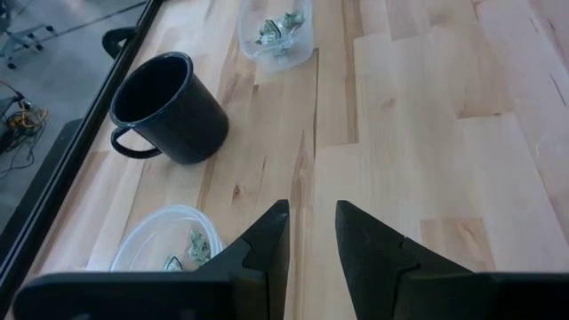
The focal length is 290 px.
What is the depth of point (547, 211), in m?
0.201
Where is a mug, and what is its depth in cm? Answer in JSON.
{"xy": [170, 107], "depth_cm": 27.2}
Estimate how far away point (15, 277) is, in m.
0.341
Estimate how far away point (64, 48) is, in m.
2.898
